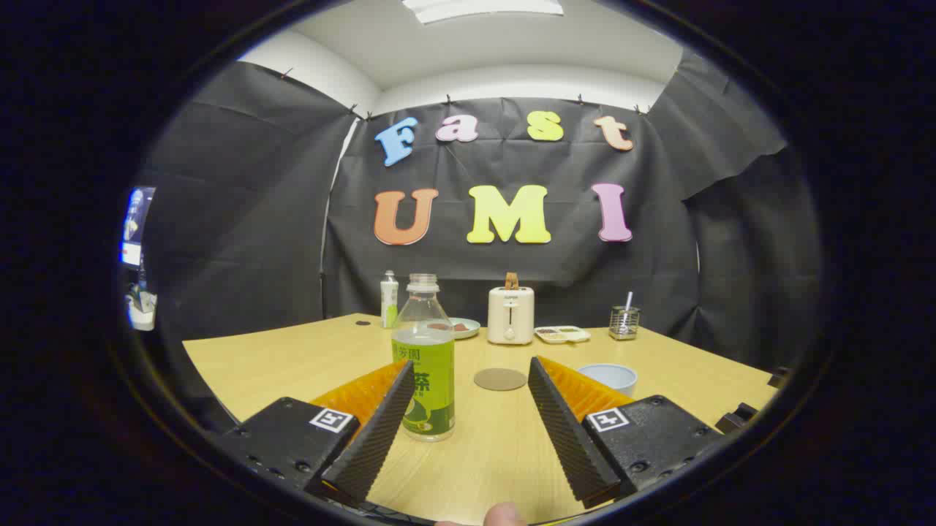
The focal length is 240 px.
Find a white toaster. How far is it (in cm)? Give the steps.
Pixel: (508, 302)
Edge pixels: (488, 315), (533, 316)
Span in the image = sqrt((533 - 488)^2 + (316 - 315)^2) = 45 px
Physical span ≈ 11.7 cm
Distance = focal length * physical span / span in the image = 240 * 11.7 / 45 = 62.4 cm
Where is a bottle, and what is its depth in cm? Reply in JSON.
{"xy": [424, 337], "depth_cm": 17.5}
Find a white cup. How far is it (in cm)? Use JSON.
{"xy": [619, 377], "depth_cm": 18.2}
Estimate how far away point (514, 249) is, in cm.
90.4
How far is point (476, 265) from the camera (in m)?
0.908
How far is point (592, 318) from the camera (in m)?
0.848
